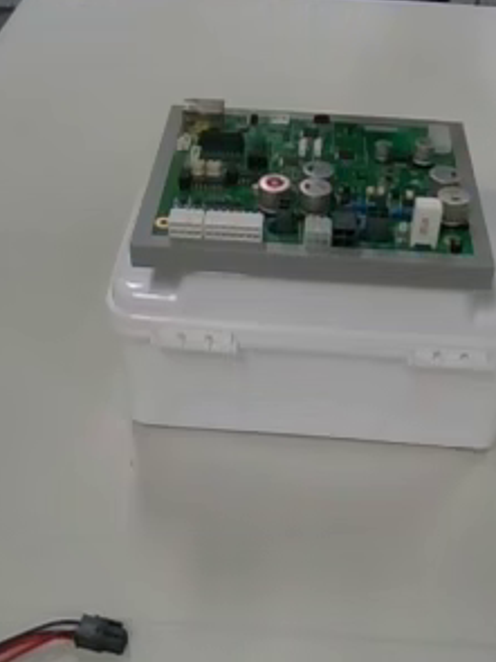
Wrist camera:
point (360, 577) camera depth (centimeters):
49.0
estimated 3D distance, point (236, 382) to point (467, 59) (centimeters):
64.8
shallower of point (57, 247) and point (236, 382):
point (236, 382)
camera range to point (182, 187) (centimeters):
52.9
